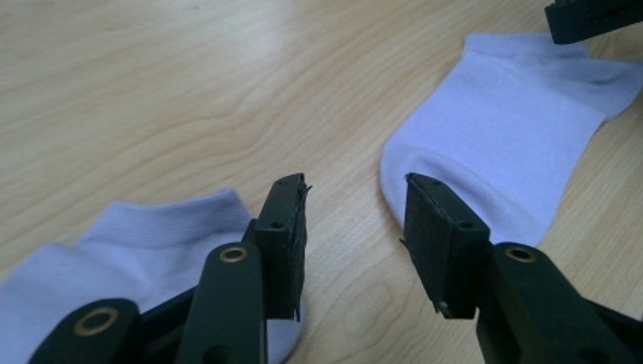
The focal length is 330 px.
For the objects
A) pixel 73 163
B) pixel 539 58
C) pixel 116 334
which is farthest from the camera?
pixel 539 58

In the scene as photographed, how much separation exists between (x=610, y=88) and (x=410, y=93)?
119mm

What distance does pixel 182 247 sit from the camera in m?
0.131

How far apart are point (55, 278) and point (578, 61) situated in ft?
0.955

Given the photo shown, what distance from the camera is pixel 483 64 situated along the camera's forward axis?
20.0 centimetres

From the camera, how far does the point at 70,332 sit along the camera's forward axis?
5.3cm

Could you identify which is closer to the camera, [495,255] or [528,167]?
[495,255]

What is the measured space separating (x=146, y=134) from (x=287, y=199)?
119 millimetres

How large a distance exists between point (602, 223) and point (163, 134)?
21.8cm

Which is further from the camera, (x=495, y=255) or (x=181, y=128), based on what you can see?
(x=181, y=128)

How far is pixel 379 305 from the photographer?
130 mm

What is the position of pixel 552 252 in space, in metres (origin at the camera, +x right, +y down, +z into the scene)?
(0.102, 0.031, 0.144)

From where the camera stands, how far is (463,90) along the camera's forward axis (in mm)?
190

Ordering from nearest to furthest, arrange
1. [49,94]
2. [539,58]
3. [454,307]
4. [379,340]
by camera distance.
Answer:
[454,307] → [379,340] → [49,94] → [539,58]

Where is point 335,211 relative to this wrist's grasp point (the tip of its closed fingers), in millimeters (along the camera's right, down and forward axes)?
(-3, 6, 37)

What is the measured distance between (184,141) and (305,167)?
0.063m

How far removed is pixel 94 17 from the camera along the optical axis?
0.214 m

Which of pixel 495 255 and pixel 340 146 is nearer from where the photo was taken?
pixel 495 255

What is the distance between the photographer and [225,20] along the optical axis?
21.8 cm

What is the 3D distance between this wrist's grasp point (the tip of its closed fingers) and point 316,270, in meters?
0.039

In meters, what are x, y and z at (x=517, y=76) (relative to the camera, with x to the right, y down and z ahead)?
(0.119, -0.064, 0.199)

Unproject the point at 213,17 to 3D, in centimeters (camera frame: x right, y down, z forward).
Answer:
(-7.3, -11.0, 21.9)

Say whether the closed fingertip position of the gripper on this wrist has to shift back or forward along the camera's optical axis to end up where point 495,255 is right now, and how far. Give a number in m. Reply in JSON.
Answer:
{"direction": "back", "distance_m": 0.046}

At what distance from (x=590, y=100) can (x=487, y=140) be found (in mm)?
76

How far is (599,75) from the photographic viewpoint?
7.73 inches

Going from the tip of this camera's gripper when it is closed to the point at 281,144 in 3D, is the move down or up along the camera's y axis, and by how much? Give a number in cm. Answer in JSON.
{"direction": "up", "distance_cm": 2.7}

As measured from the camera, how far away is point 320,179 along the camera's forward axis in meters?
0.159
